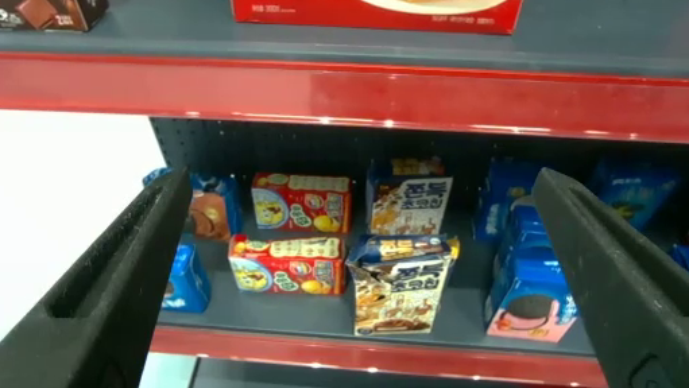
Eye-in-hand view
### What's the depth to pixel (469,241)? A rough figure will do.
About 70 cm.

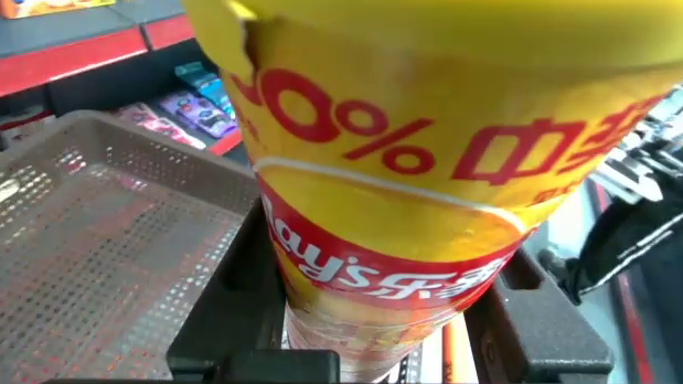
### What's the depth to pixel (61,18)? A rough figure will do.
About 53 cm.

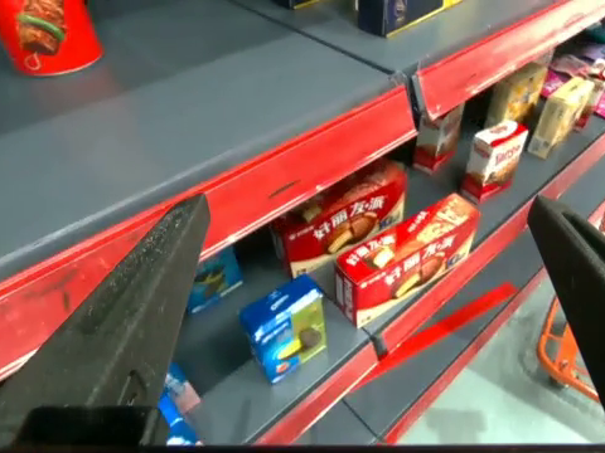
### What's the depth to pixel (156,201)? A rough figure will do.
About 23 cm.

